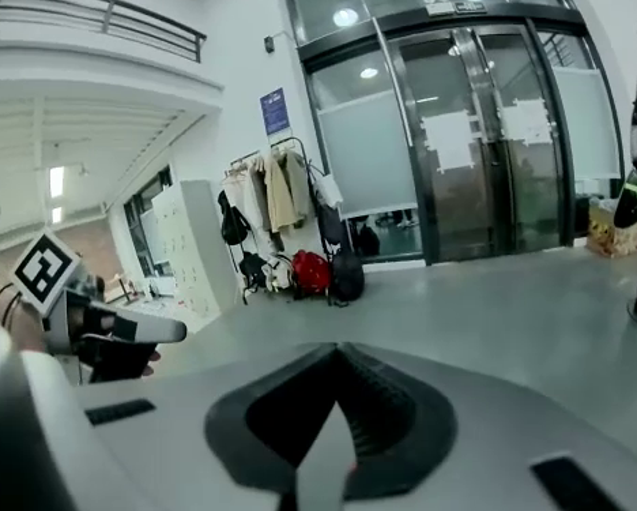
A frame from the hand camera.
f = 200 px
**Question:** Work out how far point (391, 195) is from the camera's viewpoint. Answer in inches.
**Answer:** 82.9

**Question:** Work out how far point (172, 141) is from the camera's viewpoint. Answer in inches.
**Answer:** 105.6

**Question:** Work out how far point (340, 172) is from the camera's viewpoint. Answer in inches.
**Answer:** 88.2

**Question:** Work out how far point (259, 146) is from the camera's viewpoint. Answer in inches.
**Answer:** 83.9

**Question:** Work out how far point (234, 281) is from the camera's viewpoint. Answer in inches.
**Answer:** 112.2

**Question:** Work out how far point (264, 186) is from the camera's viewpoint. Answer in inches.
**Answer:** 74.7

